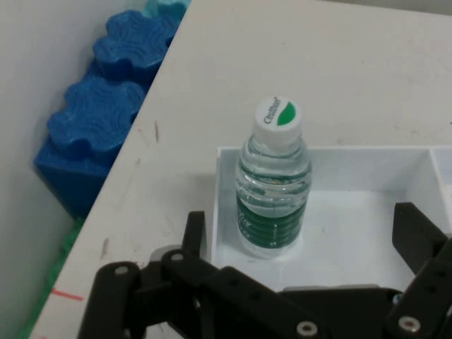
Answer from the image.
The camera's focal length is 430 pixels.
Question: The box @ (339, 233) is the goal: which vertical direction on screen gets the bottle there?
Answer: Down

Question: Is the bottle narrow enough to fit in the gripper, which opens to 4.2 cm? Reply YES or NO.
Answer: NO

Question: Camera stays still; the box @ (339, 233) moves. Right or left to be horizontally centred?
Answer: Left

